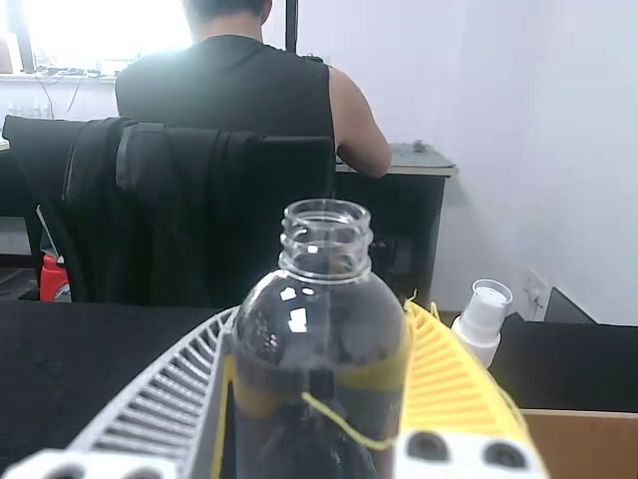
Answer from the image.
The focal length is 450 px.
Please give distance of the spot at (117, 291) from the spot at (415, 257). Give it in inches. ~52.3 inches
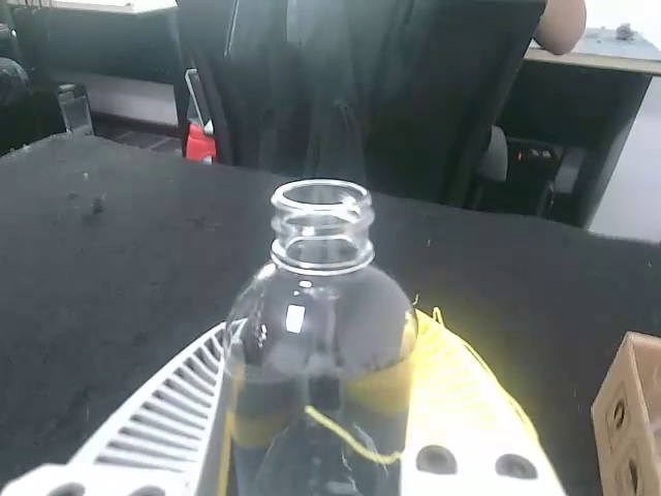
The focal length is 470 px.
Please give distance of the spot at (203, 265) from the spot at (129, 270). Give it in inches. ~1.9 inches
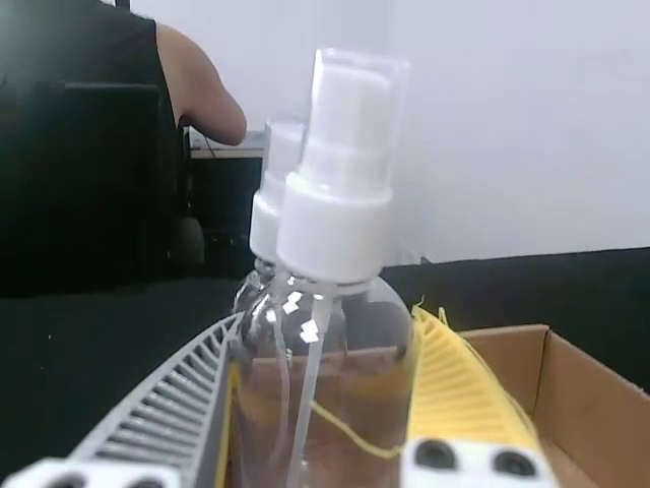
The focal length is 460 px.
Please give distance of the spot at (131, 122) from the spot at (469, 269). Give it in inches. ~16.0 inches
